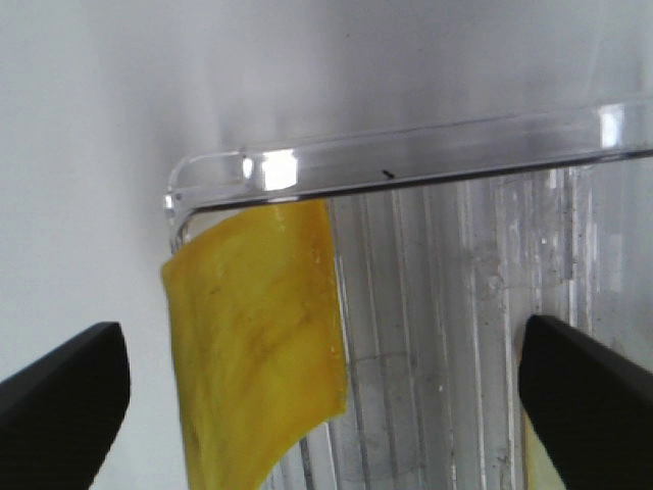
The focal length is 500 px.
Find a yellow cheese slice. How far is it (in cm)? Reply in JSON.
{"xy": [252, 291], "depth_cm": 15.6}
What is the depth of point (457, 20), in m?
0.159
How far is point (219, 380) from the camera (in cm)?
13.4
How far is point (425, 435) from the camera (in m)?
0.193
